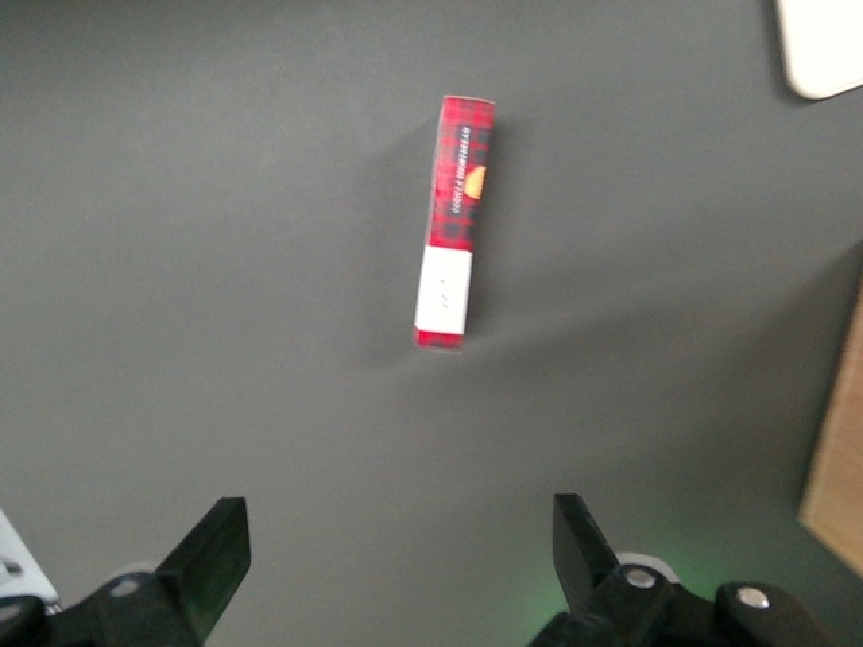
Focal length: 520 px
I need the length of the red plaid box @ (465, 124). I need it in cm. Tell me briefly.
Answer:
21.0 centimeters.
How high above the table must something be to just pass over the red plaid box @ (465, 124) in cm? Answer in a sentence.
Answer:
Its top is 10.3 centimeters up.
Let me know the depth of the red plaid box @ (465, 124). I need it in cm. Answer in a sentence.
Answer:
It's 41.9 centimeters away.
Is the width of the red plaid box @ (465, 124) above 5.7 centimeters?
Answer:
No
